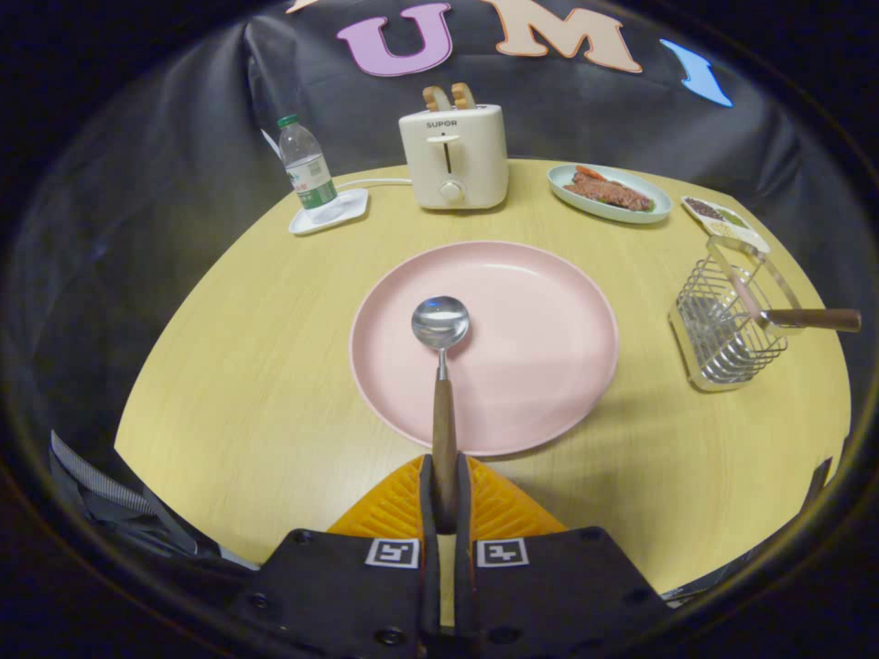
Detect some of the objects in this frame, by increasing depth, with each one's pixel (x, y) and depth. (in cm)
pink plate: [539, 350], 23.1 cm
white toaster: [457, 158], 30.7 cm
plastic bottle: [302, 157], 32.8 cm
cooked steak: [602, 190], 34.0 cm
light green plate: [560, 176], 42.9 cm
white small tray: [350, 204], 47.4 cm

